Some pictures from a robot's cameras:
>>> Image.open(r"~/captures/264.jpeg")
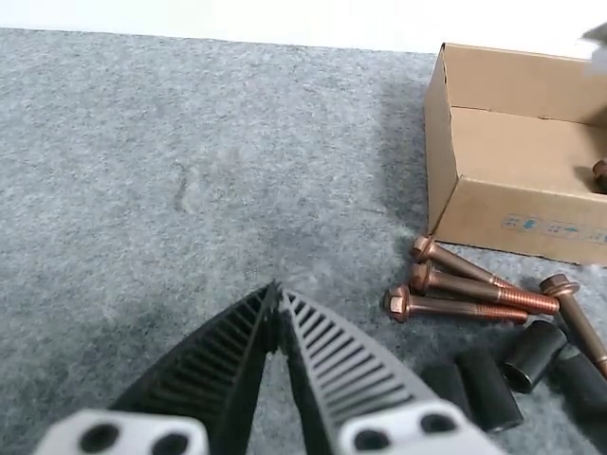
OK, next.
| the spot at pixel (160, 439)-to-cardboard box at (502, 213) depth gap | 16 cm |
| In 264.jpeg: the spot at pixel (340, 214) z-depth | 27 cm |
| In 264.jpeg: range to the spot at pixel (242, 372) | 9 cm |
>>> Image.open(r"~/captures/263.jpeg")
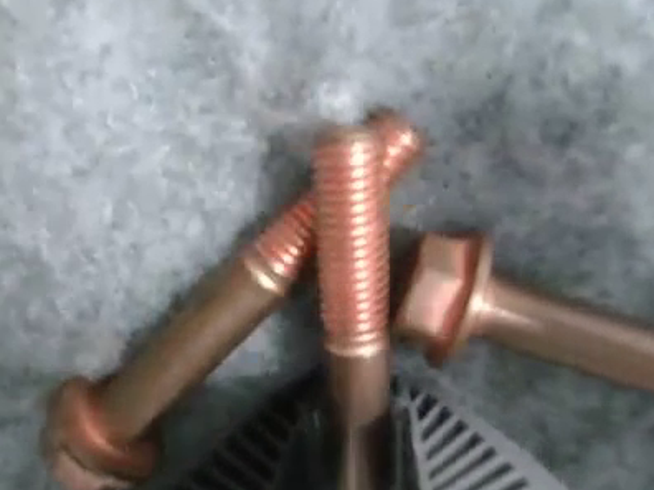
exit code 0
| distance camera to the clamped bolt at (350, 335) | 10 cm |
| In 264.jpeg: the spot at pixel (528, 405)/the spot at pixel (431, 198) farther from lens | The spot at pixel (431, 198) |
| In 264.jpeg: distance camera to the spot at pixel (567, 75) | 31 cm |
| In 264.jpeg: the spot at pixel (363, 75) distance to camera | 38 cm |
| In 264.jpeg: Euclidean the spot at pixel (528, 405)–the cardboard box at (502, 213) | 10 cm |
